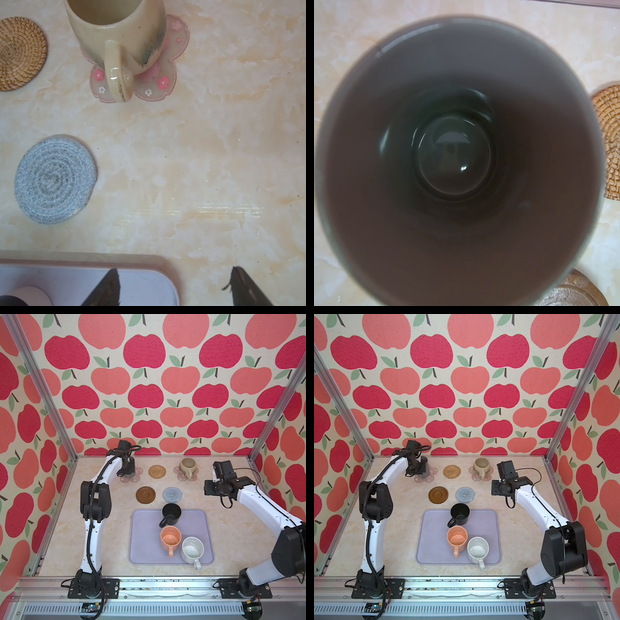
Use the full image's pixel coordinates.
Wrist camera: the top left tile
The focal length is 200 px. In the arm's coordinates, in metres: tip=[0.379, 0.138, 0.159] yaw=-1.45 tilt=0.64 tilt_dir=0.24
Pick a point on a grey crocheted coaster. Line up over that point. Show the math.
Grey crocheted coaster: pixel (55, 178)
Going straight down, the gripper lands at: (182, 233)
Gap right in the picture ~ -0.161 m
Gap up in the picture ~ 0.064 m
Picture right, in the arm's axes = (cos(yaw), sin(yaw)) = (cos(-1.45), sin(-1.45)) = (0.121, -0.993)
Picture up, in the arm's axes = (-sin(yaw), cos(yaw)) = (0.993, 0.121)
Move = gap right * picture right + gap up * picture up = -0.161 * (0.121, -0.993) + 0.064 * (0.993, 0.121) = (0.044, 0.168) m
Goal = tip + move = (0.379, 0.138) + (0.044, 0.168) = (0.423, 0.306) m
Length of the move = sqrt(0.044**2 + 0.168**2) = 0.174 m
Already lined up (within 0.02 m)? 0.174 >= 0.02, so no
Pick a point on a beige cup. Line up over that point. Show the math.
Beige cup: pixel (116, 30)
Going straight down, the gripper lands at: (182, 233)
Gap right in the picture ~ -0.056 m
Gap up in the picture ~ 0.181 m
Picture right, in the arm's axes = (cos(yaw), sin(yaw)) = (cos(-1.45), sin(-1.45)) = (0.121, -0.993)
Picture up, in the arm's axes = (-sin(yaw), cos(yaw)) = (0.993, 0.121)
Move = gap right * picture right + gap up * picture up = -0.056 * (0.121, -0.993) + 0.181 * (0.993, 0.121) = (0.173, 0.078) m
Goal = tip + move = (0.379, 0.138) + (0.173, 0.078) = (0.552, 0.216) m
Length of the move = sqrt(0.173**2 + 0.078**2) = 0.190 m
Already lined up (within 0.02 m)? 0.190 >= 0.02, so no
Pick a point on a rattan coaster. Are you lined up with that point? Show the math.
Rattan coaster: pixel (9, 53)
Going straight down, the gripper lands at: (182, 233)
Gap right in the picture ~ -0.247 m
Gap up in the picture ~ 0.233 m
Picture right, in the arm's axes = (cos(yaw), sin(yaw)) = (cos(-1.45), sin(-1.45)) = (0.121, -0.993)
Picture up, in the arm's axes = (-sin(yaw), cos(yaw)) = (0.993, 0.121)
Move = gap right * picture right + gap up * picture up = -0.247 * (0.121, -0.993) + 0.233 * (0.993, 0.121) = (0.201, 0.273) m
Goal = tip + move = (0.379, 0.138) + (0.201, 0.273) = (0.580, 0.411) m
Length of the move = sqrt(0.201**2 + 0.273**2) = 0.339 m
Lined up (within 0.02 m)? 0.339 >= 0.02, so no
